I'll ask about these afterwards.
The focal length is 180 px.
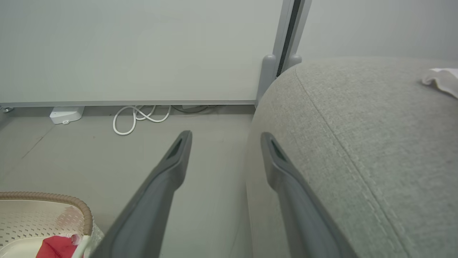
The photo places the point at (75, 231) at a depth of 32.3 cm.
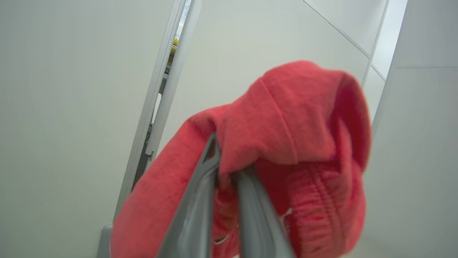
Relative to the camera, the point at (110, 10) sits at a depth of 43.3 cm.
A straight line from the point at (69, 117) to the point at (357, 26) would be 119.6 cm long.
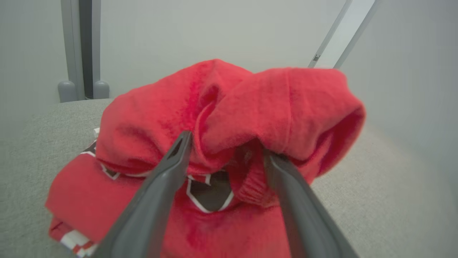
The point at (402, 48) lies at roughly 64.0 cm from the camera.
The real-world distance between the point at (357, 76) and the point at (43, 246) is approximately 104.9 cm.
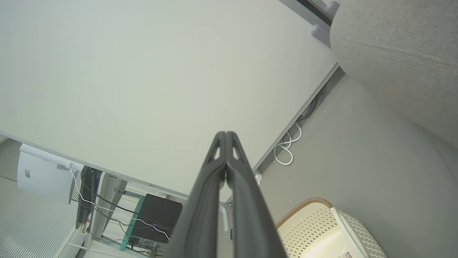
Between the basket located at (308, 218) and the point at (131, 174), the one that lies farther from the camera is the point at (131, 174).
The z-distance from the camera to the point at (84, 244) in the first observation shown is 22.1 cm.
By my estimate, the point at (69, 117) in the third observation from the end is 44.0 cm from the camera.
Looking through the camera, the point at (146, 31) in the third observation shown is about 47.7 cm away.
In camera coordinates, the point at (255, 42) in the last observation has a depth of 59.8 cm.
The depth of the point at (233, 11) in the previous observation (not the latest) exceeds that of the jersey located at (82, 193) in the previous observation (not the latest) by 47.0 cm.
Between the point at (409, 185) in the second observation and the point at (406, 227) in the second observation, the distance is 16.9 cm.
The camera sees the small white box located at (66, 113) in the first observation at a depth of 60.4 cm.
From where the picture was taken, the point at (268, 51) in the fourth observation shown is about 61.5 cm away.
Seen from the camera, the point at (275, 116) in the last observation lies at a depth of 75.2 cm.
